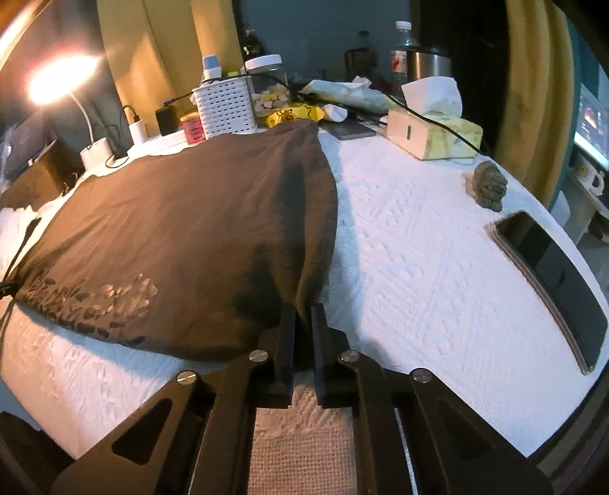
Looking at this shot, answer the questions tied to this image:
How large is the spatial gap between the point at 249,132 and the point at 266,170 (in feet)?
0.645

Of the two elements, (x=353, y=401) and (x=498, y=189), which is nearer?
(x=353, y=401)

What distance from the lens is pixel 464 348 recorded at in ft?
0.329

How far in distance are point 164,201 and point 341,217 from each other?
7.77 inches

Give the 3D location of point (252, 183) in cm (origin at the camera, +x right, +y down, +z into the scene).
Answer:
(-4.9, -6.5, 22.6)

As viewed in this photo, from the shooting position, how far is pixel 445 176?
225 mm

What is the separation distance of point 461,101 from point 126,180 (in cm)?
55.0

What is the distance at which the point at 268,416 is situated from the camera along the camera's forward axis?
9.2 cm

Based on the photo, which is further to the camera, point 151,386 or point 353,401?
point 151,386

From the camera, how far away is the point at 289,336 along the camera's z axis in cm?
9.1

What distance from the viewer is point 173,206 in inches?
8.78

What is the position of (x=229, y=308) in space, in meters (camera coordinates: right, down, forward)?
(-0.042, 0.035, 0.129)

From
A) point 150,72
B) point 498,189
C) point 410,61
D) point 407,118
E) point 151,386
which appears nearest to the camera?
point 151,386

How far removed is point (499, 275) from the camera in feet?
0.419

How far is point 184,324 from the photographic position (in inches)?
4.82

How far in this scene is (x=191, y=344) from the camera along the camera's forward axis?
0.374ft

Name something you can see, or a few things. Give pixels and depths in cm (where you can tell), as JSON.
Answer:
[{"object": "dark phone", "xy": [552, 282]}, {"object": "white basket", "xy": [225, 107], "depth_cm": 34.0}, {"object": "glowing lamp", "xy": [57, 80]}, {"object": "tissue box", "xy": [434, 133], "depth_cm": 22.3}]

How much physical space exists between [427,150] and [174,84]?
52.0 centimetres
